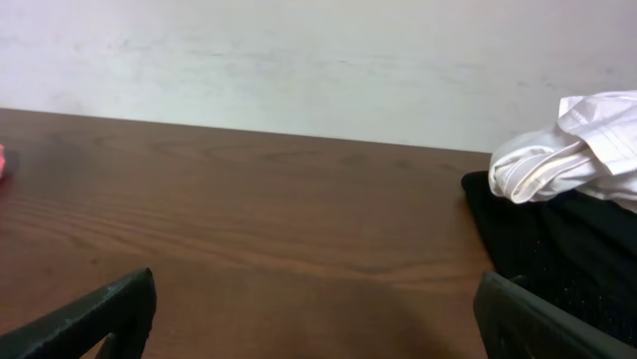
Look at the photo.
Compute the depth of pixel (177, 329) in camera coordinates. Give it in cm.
26.5 centimeters.

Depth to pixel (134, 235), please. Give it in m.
0.359 meters.

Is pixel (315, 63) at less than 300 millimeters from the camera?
Nope.

